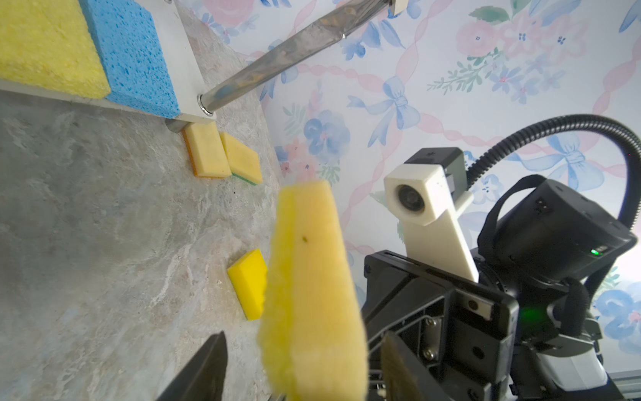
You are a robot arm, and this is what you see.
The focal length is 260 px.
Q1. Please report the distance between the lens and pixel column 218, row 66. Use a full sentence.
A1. The depth of pixel column 218, row 66 is 58.0 centimetres.

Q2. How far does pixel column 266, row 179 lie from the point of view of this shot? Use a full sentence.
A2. Looking through the camera, pixel column 266, row 179 is about 63.0 centimetres away.

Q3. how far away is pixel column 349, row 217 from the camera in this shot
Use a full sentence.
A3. Pixel column 349, row 217 appears at a camera distance of 76.6 centimetres.

